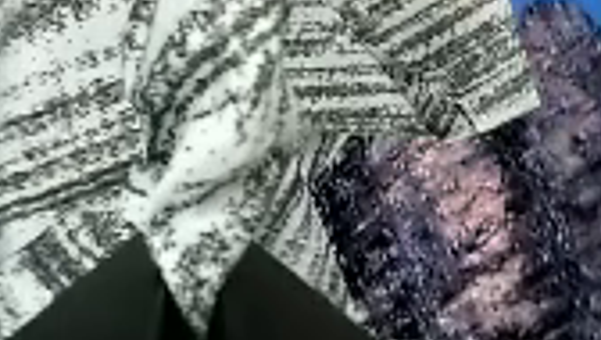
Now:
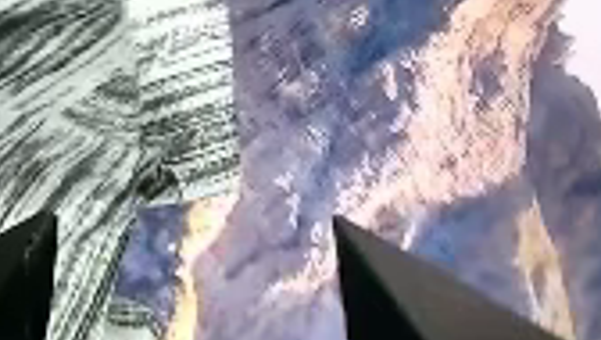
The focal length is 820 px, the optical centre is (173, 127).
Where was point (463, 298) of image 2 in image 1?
on the gripper
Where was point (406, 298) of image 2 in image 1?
on the gripper
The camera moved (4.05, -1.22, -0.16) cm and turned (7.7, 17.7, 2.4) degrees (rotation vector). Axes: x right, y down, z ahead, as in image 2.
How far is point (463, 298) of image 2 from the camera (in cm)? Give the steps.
Same point in image 1: it moves with the camera, so can't triangulate
Depth ~ 11.1 cm
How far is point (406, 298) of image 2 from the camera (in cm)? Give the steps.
Same point in image 1: it moves with the camera, so can't triangulate
Depth ~ 10.9 cm
